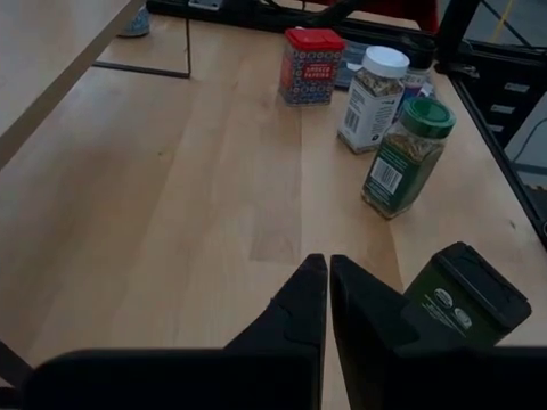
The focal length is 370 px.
- what is distance of the green-lidded jar located at column 415, row 137 to the camera
- ~29.8cm
- To center the white-capped jar located at column 375, row 89 on the gripper's axis, what sideways and vertical motion is required?
- Right 6.9cm and up 4.1cm
- In the image from the wrist camera, what shift lines the gripper up on the green-lidded jar located at column 415, row 137?
- Right 8.6cm and up 0.8cm
- What is the depth value of the white-capped jar located at column 375, row 89?
- ~36.9cm
